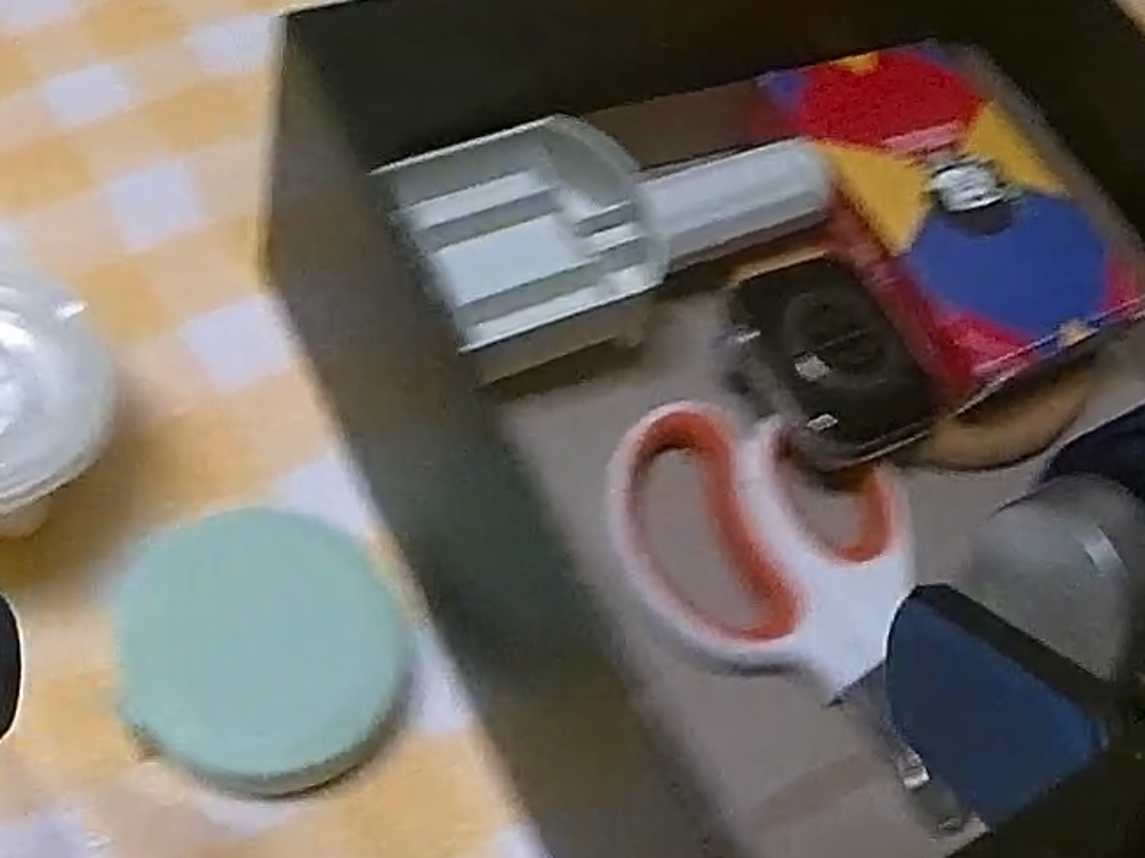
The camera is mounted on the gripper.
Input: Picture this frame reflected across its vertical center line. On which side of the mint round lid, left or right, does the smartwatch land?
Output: left
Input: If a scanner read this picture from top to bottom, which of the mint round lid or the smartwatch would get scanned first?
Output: the smartwatch
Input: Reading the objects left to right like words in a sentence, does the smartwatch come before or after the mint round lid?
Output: after
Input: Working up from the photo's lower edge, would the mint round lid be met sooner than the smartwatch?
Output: yes
